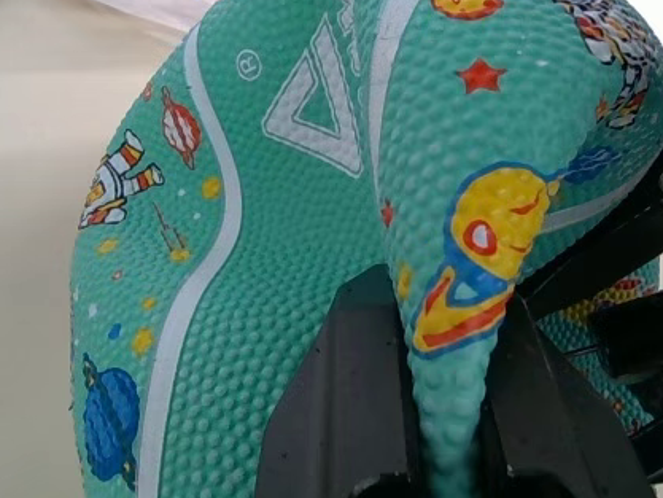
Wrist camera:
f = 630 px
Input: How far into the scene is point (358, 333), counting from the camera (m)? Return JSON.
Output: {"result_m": 0.068}
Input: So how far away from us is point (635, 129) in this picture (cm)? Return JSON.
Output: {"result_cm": 9.9}
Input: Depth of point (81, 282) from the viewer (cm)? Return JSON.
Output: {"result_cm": 14.1}
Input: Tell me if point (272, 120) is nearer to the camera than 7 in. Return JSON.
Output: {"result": true}
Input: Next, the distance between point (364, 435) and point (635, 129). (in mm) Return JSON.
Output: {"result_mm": 71}
